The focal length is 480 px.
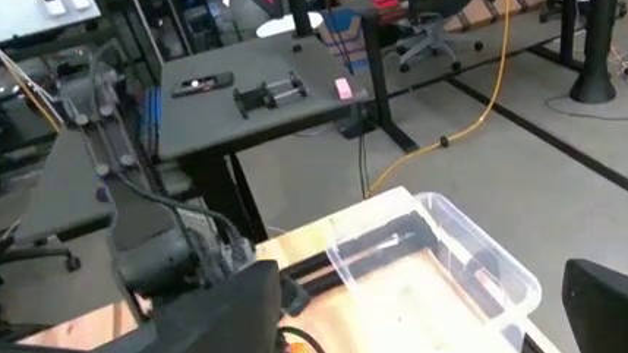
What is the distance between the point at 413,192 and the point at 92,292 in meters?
1.559

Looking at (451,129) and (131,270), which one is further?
(451,129)

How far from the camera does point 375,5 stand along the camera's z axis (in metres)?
2.334

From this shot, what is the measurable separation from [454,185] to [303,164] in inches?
34.95

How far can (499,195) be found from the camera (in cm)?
217.3

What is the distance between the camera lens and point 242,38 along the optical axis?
3583 mm

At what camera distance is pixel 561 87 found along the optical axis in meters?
2.901

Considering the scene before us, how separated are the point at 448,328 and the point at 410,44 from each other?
126.78 inches

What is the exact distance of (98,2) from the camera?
2.843m

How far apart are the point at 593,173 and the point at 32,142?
130.69 inches

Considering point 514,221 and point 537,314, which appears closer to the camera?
point 537,314

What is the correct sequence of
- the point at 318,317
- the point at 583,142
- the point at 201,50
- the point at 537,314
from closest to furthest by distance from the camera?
the point at 318,317 < the point at 537,314 < the point at 583,142 < the point at 201,50

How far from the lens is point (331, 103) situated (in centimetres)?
105.1

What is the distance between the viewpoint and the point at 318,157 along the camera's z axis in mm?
2819

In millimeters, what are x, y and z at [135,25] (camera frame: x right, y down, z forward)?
(-1148, -982, 3342)

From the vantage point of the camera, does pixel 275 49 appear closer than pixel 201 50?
Yes

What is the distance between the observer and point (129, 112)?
0.565 metres

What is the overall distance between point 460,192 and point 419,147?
499 mm

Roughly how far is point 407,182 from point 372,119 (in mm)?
690

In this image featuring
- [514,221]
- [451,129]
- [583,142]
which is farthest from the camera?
[451,129]

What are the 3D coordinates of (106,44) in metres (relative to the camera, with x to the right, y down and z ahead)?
(-1.273, -0.815, 3.198)

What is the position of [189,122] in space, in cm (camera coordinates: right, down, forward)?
(-27.0, -11.9, 111.2)

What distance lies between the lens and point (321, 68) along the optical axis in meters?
1.214
